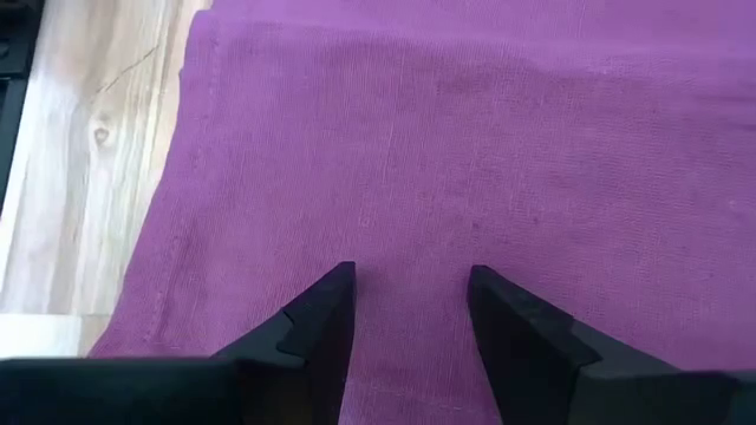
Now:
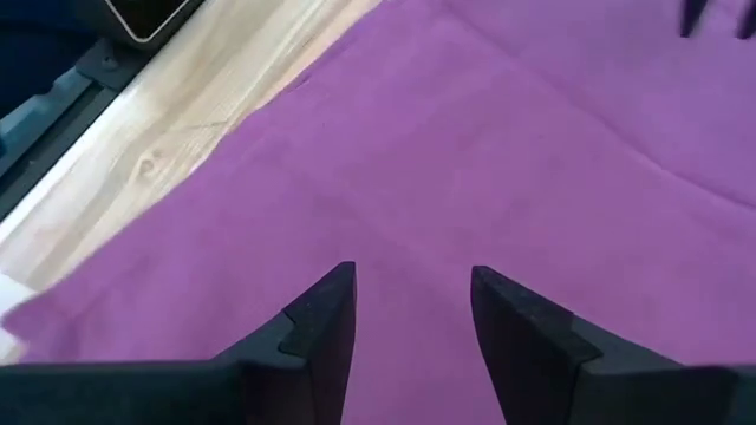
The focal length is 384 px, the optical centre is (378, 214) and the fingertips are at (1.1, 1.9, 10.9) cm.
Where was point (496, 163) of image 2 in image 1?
out of view
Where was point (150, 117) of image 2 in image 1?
[75, 83]
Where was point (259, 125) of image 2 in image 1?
[209, 26]
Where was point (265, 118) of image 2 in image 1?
[212, 18]
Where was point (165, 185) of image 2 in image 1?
[133, 147]
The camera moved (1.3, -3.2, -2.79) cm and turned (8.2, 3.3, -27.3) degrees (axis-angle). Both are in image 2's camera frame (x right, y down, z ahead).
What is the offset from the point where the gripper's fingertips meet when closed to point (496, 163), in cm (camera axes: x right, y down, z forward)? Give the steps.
In image 1: out of view, so can't triangulate
Depth ≈ 17.3 cm
Right of the camera = (x - centre x) * depth / focal length = (496 - 378) * 17.3 / 384 = 5.3 cm
Down from the camera = (y - centre y) * depth / focal length = (163 - 214) * 17.3 / 384 = -2.3 cm
From the fingertips = (right, down, depth) - fingertips = (5.3, -2.3, 17.3) - (1.1, 1.9, 10.9) = (4.2, -4.2, 6.4) cm
Between the fingers? no
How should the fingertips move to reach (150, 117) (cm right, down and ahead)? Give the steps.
In image 1: (75, 83)
Lens distortion: small
Corrected for the turn = (75, 83) rotated by (-8.2, -3.3, 27.3) degrees = (140, 11)
Parallax in y = 11 - 117 = -106 px
Pixels from centre = 11 - 214 = -203 px
Depth = (focal length * move down - pixels from centre * move ahead) / parallax = (384 * (-3.2) - (-203) * (-2.79)) / (-106) = (-1228.8 - 566.37) / (-106) = -1795.17 / (-106) = 16.9 cm
Right of the camera = (x - centre x) * depth / focal length = (150 - 378) * 16.9 / 384 = -10.0 cm
Down from the camera = (y - centre y) * depth / focal length = (117 - 214) * 16.9 / 384 = -4.3 cm
From the fingertips = (right, down, depth) - fingertips = (-10.0, -4.3, 16.9) - (1.1, 1.9, 10.9) = (-11.1, -6.2, 6.0) cm
Between the fingers? no
